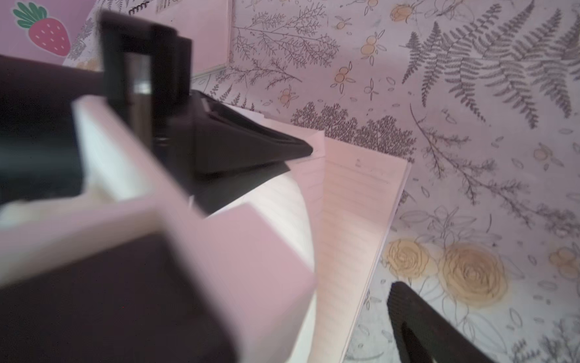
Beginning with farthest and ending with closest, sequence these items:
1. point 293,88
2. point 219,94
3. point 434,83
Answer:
point 219,94 > point 293,88 > point 434,83

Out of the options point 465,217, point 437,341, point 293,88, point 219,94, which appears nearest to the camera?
point 437,341

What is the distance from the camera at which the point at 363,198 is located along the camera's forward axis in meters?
0.195

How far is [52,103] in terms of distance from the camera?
72 mm

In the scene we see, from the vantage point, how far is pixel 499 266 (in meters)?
0.157

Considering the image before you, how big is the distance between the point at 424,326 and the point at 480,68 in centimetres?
20.6

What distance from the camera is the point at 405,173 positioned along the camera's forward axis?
0.614 feet

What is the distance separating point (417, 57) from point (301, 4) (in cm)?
14.9

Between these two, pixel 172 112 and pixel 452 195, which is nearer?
pixel 172 112

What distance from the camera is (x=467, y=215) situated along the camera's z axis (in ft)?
0.552

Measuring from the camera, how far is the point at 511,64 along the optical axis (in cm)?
17.4

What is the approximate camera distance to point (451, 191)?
0.174 metres

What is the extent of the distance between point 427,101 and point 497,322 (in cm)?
15.9

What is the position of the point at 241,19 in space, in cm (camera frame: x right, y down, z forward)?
(-6.5, -20.3, 28.6)

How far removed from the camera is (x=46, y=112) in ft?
0.236

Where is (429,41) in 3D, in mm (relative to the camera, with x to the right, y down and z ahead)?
(128, -120, 198)

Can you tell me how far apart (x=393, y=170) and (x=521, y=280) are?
0.105 m

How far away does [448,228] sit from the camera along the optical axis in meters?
0.171

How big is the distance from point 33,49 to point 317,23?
60.9 cm

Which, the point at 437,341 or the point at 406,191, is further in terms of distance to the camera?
the point at 406,191

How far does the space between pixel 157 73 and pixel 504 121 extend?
23.3 centimetres

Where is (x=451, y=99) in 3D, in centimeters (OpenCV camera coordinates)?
(13.7, -6.5, 18.5)

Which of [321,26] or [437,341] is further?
[321,26]
